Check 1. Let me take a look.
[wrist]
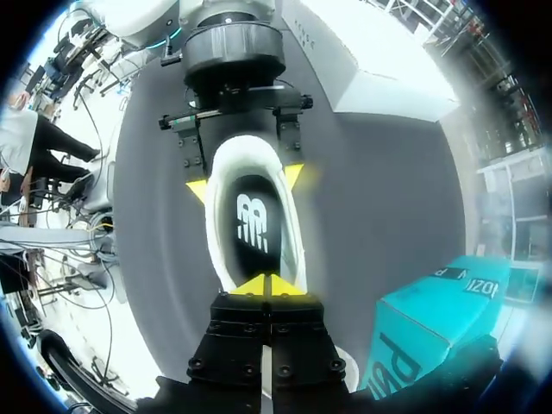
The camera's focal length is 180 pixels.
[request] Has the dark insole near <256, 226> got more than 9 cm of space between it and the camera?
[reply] Yes.
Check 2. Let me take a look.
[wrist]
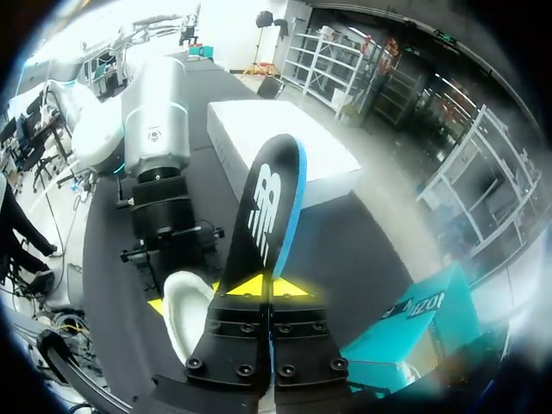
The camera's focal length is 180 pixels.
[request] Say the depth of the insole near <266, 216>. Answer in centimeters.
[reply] Roughly 12.1 cm.
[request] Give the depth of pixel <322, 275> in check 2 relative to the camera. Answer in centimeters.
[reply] It's roughly 32.0 cm from the lens.
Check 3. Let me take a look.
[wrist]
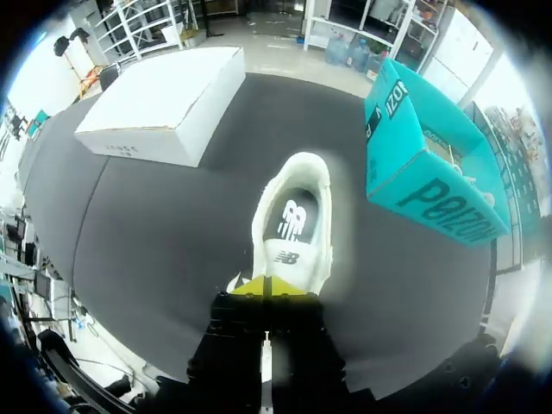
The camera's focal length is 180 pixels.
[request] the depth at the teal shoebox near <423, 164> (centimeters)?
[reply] Estimated at 15.6 cm.
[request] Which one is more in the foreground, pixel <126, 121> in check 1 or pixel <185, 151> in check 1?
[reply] Pixel <185, 151> in check 1, by the look of it.
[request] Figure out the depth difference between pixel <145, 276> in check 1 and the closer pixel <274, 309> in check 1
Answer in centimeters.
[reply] 13.8 cm, approximately.
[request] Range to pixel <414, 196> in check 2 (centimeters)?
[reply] Somewhere near 200.8 cm.
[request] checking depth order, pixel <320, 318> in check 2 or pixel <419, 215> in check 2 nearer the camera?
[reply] Pixel <320, 318> in check 2, I think.
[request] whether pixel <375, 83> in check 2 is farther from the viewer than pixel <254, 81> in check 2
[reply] No.
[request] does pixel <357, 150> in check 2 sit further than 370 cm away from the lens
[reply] No.
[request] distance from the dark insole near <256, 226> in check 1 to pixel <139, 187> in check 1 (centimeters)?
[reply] Approximately 20.0 cm.
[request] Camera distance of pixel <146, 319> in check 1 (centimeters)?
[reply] 20.8 cm from the camera.
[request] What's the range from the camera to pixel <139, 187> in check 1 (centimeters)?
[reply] Close to 22.7 cm.
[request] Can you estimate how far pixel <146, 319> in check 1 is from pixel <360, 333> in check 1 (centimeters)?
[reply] It comes to 34.9 cm.
